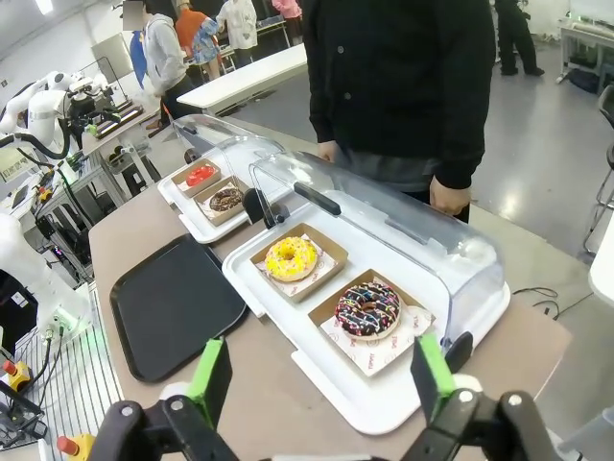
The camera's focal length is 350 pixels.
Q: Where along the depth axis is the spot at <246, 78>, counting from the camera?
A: 6.0 ft
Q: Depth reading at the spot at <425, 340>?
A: 0.4 ft
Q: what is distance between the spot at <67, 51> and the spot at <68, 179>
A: 11.9 ft
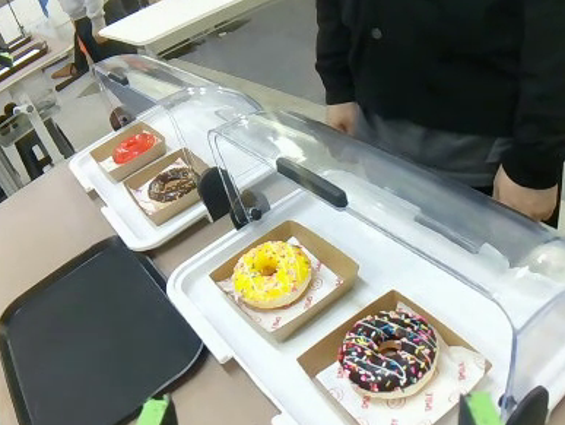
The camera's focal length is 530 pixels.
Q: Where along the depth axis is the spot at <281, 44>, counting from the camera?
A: 12.5 ft
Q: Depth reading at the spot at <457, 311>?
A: 1.7 ft
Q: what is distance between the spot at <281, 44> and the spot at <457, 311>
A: 11.7 ft
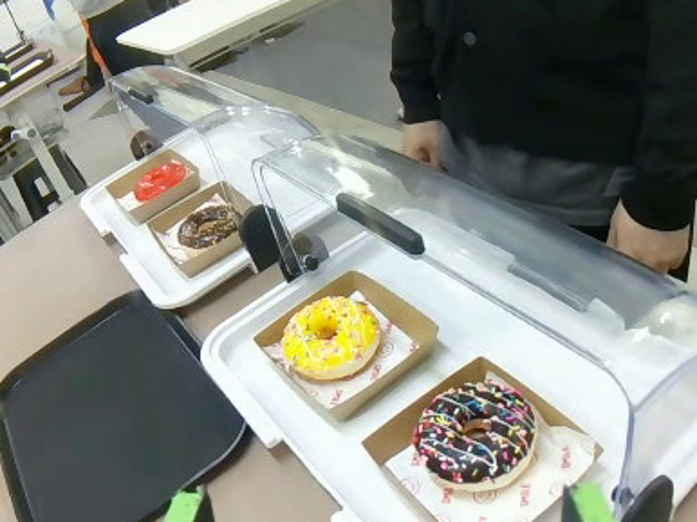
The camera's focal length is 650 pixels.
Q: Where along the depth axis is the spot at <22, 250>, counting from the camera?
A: 3.4 ft
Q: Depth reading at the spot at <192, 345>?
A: 2.3 ft
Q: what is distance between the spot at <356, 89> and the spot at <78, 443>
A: 9.5 ft
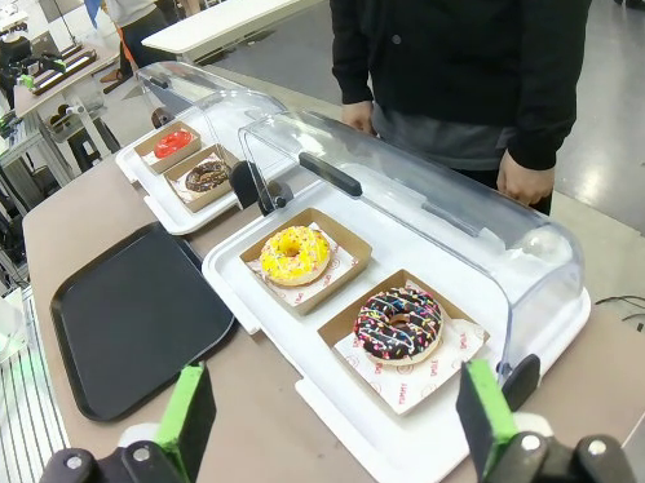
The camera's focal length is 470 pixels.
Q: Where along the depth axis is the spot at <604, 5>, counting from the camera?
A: 10.1 ft
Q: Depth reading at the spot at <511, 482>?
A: 0.3 ft
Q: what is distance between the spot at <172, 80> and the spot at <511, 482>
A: 2.7 ft
